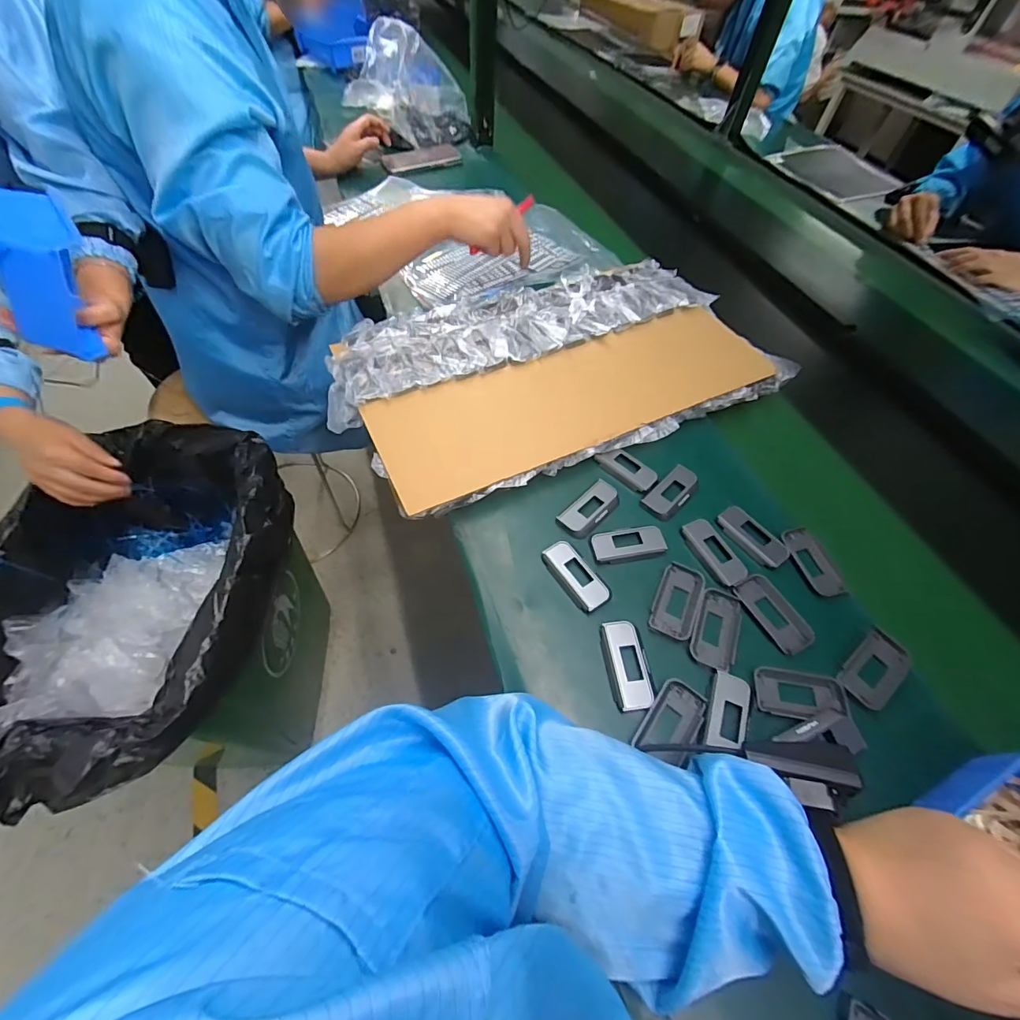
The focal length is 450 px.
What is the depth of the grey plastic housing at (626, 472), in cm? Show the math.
Edges: (600, 453), (650, 489)
Actual span ~ 7.2 cm
Span in the image = sqrt((650 - 600)**2 + (489 - 453)**2) = 62 px
Distance from the camera = focal length * actual span / span in the image = 450 * 7.2 / 62 = 52.3 cm
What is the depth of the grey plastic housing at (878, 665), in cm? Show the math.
Edges: (897, 643), (853, 699)
Actual span ~ 6.3 cm
Span in the image = sqrt((897 - 853)**2 + (699 - 643)**2) = 71 px
Distance from the camera = focal length * actual span / span in the image = 450 * 6.3 / 71 = 39.9 cm
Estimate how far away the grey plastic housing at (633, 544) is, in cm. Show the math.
Edges: (592, 550), (665, 539)
Actual span ~ 7.6 cm
Span in the image = sqrt((665 - 592)**2 + (550 - 539)**2) = 74 px
Distance from the camera = focal length * actual span / span in the image = 450 * 7.6 / 74 = 46.2 cm
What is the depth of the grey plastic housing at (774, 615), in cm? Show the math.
Edges: (745, 580), (805, 649)
Actual span ~ 8.8 cm
Span in the image = sqrt((805 - 745)**2 + (649 - 580)**2) = 91 px
Distance from the camera = focal length * actual span / span in the image = 450 * 8.8 / 91 = 43.5 cm
